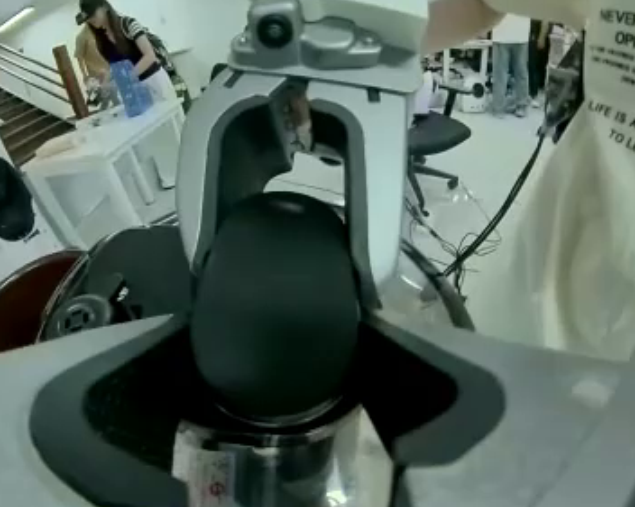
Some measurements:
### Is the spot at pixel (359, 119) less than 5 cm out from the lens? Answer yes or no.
No.

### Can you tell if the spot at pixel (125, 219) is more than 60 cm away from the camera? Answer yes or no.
Yes.

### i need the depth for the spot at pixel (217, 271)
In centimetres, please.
10.4 cm.

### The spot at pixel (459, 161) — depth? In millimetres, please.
1942 mm.

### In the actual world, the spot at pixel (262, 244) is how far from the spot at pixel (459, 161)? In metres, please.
2.251 m.

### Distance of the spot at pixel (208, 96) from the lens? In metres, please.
0.116 m.

